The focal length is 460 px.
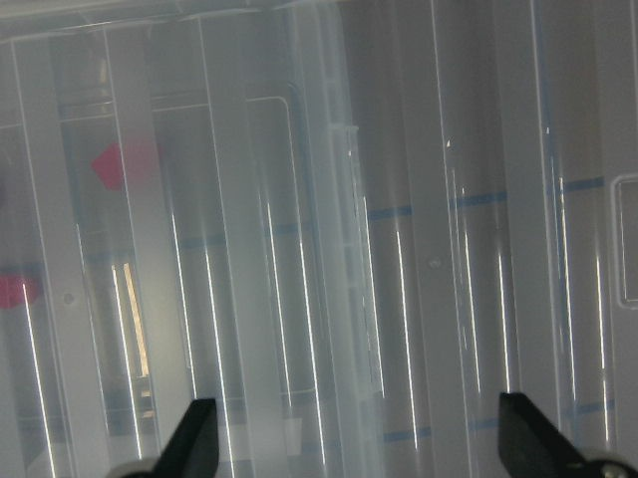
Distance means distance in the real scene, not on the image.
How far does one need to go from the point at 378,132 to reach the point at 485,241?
0.334 feet

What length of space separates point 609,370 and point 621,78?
0.196m

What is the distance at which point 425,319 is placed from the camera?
1.024ft

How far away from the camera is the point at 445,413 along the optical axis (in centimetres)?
31.8

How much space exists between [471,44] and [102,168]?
0.834ft

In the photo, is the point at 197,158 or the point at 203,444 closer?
the point at 203,444

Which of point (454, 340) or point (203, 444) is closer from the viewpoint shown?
point (203, 444)

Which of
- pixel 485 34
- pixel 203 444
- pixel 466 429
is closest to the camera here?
pixel 203 444

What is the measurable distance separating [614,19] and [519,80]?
7.1 centimetres

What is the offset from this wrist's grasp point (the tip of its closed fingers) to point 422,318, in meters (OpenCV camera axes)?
(0.055, -0.004, 0.152)

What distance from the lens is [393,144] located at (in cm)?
30.2

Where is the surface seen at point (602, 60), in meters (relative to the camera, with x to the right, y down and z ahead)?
(0.179, -0.113, 0.295)

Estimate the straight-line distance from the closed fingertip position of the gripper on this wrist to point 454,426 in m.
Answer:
0.192

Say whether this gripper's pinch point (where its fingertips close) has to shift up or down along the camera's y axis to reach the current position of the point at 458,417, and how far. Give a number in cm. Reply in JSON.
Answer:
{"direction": "down", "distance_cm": 6.6}

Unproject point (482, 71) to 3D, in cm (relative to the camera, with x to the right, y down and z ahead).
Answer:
(10.2, -10.6, 29.7)

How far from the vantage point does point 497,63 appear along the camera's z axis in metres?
0.296

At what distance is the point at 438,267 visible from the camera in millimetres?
308

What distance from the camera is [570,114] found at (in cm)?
29.9

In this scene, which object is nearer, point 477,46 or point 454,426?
point 477,46

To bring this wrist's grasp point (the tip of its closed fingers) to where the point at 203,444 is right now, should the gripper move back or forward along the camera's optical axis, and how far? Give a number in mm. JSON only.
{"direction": "back", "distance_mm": 32}

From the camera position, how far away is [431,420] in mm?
319

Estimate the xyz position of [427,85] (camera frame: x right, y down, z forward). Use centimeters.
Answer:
(6.6, -9.8, 29.8)

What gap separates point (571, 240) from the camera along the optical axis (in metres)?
0.307

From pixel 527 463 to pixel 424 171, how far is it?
8.10 inches

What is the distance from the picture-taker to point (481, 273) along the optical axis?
30.9 centimetres

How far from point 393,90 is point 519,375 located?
21.1cm

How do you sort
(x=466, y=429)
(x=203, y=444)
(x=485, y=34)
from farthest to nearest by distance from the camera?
(x=466, y=429) → (x=485, y=34) → (x=203, y=444)
